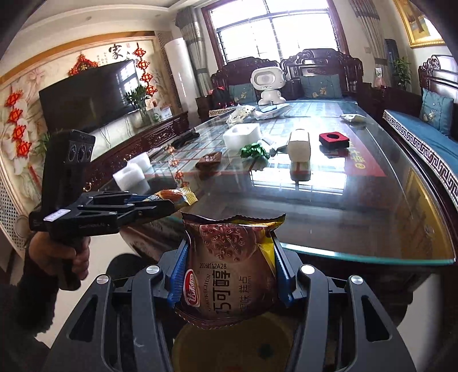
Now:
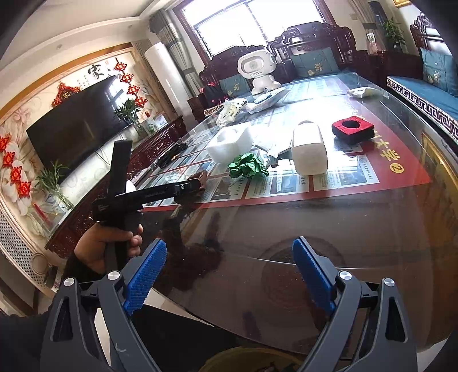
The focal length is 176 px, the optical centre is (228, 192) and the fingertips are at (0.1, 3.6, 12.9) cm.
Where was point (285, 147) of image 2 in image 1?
[283, 144]
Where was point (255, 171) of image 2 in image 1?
[261, 154]
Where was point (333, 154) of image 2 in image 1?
[316, 154]
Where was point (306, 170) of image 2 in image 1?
[295, 157]
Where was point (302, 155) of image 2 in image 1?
[293, 147]
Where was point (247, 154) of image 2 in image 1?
[256, 143]
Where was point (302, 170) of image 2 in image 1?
[293, 157]
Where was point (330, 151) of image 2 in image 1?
[314, 151]
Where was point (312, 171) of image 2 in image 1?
[299, 159]
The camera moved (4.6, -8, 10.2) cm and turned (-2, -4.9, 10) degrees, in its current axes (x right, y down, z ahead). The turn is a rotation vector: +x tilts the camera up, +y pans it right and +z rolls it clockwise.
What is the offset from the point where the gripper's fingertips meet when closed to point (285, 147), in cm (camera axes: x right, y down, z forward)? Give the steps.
Same point in image 1: (283, 144)
Lens distortion: too large to triangulate
Estimated depth ~ 31.0 cm
Right of the camera ~ 10.8 cm
Down from the camera ~ -8.3 cm
Offset = (right, down, depth) - fingertips = (10.8, -8.3, 31.0) - (0.1, 3.6, 12.9) = (10.7, -11.9, 18.1) cm
Between the fingers? no
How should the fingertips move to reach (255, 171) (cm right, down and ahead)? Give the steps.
Same point in image 1: (261, 154)
Lens distortion: small
Without the rotation = (261, 154) rotated by (2, 4.9, -10) degrees = (269, 140)
Parallax in y = 140 - 171 = -31 px
Pixels from centre = 140 - 192 = -52 px
Depth = (focal length * move down - pixels from centre * move ahead) / parallax = (176 * (-8) - (-52) * 10.2) / (-31) = (-1408 - (-530.4)) / (-31) = -877.6 / (-31) = 28.3 cm
Right of the camera = (x - centre x) * depth / focal length = (255 - 228) * 28.3 / 176 = 4.3 cm
Down from the camera = (y - centre y) * depth / focal length = (171 - 192) * 28.3 / 176 = -3.4 cm
Offset = (right, down, depth) - fingertips = (4.3, -3.4, 28.3) - (0.1, 3.6, 12.9) = (4.2, -7.0, 15.4) cm
Between the fingers? no
